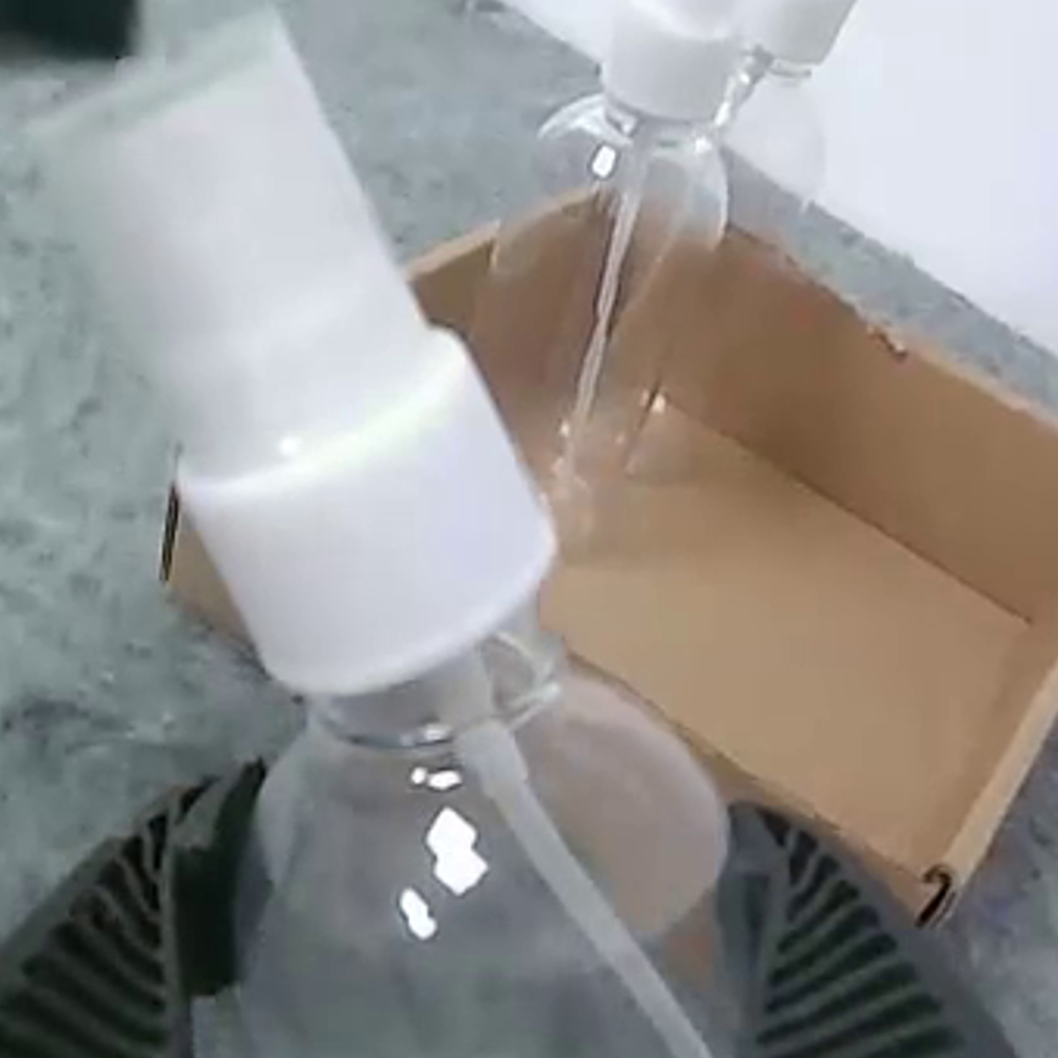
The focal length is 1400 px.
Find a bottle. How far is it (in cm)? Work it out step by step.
Pixel: (616, 232)
Edges: (537, 153), (722, 230)
Size in the image = sqrt((722 - 537)**2 + (230 - 153)**2) = 200 px
True size ~ 4.3 cm
Distance = focal length * true size / size in the image = 1400 * 4.3 / 200 = 30.1 cm
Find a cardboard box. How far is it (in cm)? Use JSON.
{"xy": [859, 563], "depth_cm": 36.0}
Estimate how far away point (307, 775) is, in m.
0.114
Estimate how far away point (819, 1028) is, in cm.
9.9
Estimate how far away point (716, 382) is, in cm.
38.0
